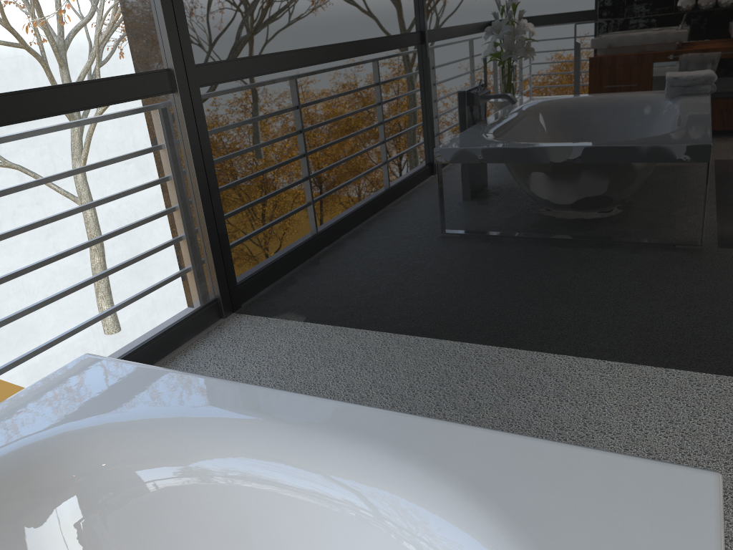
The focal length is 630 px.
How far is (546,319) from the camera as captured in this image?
222 centimetres

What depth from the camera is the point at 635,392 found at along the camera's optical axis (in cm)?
199

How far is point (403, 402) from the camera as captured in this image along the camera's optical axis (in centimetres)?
207

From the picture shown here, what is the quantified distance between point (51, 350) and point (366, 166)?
2.36 metres

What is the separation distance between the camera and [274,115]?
2416 mm

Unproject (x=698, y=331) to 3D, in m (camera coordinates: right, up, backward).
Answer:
(1.05, -0.20, -2.01)

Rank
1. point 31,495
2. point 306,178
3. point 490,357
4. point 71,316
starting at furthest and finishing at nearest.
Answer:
point 71,316 > point 306,178 > point 490,357 > point 31,495

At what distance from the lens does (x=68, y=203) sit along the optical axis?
149 inches

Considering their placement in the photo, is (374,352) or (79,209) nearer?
(374,352)

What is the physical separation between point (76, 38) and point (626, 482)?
13.4ft

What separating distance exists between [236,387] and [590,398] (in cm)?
120

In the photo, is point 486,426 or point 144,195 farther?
point 144,195

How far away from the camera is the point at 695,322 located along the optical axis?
6.57 ft

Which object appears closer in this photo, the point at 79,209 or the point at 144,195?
the point at 144,195

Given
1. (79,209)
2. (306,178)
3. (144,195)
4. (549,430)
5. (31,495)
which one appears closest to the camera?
(31,495)

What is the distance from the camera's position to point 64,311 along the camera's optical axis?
3.66m

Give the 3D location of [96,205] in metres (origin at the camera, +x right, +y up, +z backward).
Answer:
(-2.43, 0.57, -5.70)

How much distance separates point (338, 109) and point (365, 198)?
337 millimetres

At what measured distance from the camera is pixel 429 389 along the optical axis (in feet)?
6.99

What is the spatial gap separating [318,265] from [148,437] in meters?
1.45

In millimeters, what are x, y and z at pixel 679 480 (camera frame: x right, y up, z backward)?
(447, -303, -905)

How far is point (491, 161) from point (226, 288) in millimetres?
1350

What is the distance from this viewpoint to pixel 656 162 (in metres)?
1.88
